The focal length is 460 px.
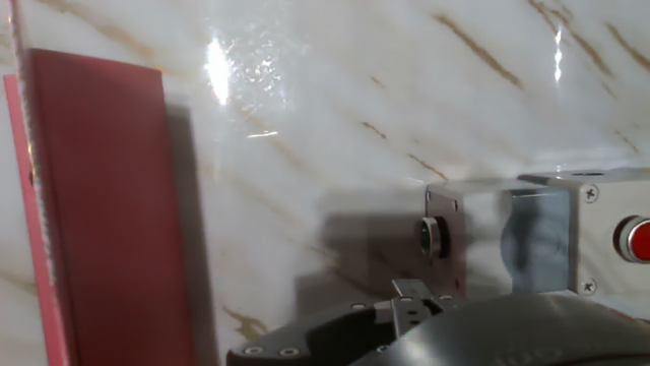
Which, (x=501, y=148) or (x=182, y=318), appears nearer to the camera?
(x=182, y=318)

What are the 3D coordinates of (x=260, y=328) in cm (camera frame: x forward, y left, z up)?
(36.0, 5.6, -11.3)

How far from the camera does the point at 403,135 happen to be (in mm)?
358

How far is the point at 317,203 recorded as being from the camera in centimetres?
35.6

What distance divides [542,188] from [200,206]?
0.794 ft

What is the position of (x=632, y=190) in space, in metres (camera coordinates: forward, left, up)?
(0.294, -0.192, -0.004)

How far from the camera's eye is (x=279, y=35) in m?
0.341

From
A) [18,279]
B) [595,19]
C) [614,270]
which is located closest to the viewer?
[614,270]

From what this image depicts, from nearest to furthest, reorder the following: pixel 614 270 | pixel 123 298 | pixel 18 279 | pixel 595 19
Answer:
pixel 123 298, pixel 614 270, pixel 18 279, pixel 595 19

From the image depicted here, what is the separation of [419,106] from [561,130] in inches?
4.66

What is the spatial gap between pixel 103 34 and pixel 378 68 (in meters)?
0.200

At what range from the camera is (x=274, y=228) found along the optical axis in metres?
0.354

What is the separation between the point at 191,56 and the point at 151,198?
0.108 meters

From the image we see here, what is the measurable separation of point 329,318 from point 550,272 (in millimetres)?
229

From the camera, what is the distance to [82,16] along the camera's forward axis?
32.5cm

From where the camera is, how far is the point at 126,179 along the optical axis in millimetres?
283

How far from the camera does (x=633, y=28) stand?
37.0 centimetres

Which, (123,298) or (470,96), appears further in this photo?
(470,96)

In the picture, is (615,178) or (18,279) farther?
(18,279)

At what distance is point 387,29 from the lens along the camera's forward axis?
349 mm

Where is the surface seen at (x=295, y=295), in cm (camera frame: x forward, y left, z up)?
(36.1, 2.9, -8.7)

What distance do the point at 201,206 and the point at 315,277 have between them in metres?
0.103

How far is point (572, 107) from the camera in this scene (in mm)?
371
